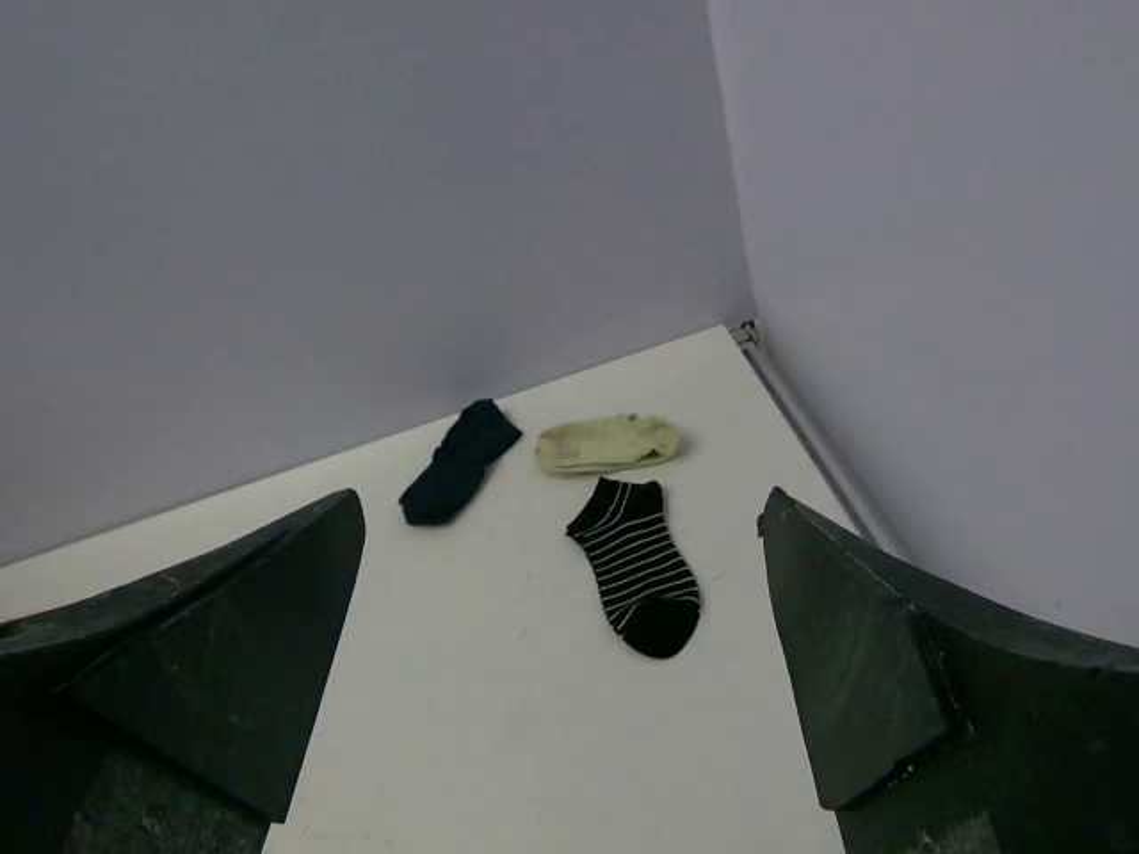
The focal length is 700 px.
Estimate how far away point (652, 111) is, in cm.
70.8
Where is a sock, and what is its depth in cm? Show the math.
Position in the image: (646, 586)
Endpoints: (598, 581), (676, 552)
Apparent size = √((676 - 598)² + (581 - 552)²) = 83 px
Physical size ≈ 7.5 cm
Distance = focal length × physical size / apparent size = 700 × 7.5 / 83 = 63.3 cm
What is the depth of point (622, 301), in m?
0.836
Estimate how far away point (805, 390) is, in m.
0.765
